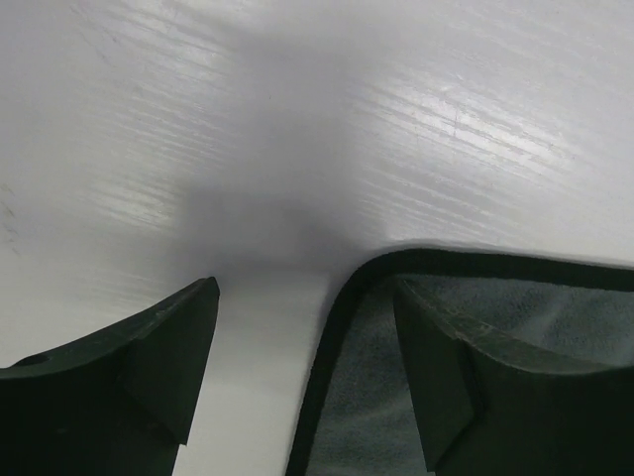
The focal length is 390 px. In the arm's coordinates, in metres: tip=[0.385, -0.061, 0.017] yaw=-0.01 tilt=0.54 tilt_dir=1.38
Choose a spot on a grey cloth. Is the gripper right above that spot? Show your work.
Grey cloth: at (367, 436)
Where the gripper would land: (303, 278)
Offset right in the image ≈ 0.030 m
Offset up in the image ≈ -0.093 m
Image right, in the arm's axes = (cos(yaw), sin(yaw)) = (cos(-0.01), sin(-0.01)) = (1.000, -0.010)
Image up, in the arm's axes = (-sin(yaw), cos(yaw)) = (0.010, 1.000)
Move = offset right × image right + offset up × image up = 0.030 × (1.000, -0.010) + (-0.093) × (0.010, 1.000) = (0.029, -0.093) m
New position = tip + move = (0.385, -0.061) + (0.029, -0.093) = (0.414, -0.154) m
Length of the move = √(0.029² + (-0.093)²) = 0.097 m
Lined up (within 0.02 m)? 0.097 ≥ 0.02, so no
